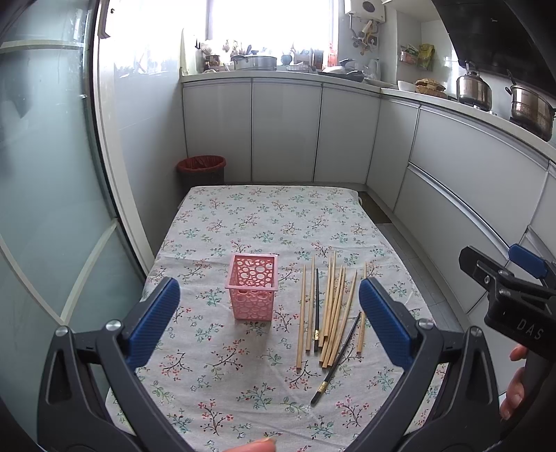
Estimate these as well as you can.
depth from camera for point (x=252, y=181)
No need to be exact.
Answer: approximately 53 inches
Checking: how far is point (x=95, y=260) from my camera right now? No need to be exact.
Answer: approximately 11 inches
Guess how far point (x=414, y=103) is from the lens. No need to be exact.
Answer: approximately 30 inches
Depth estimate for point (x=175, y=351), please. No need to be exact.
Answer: approximately 11 inches
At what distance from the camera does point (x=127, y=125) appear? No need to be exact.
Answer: approximately 20 inches
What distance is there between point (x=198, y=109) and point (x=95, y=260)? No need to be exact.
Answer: approximately 41 inches
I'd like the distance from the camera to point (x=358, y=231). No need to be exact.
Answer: approximately 22 inches
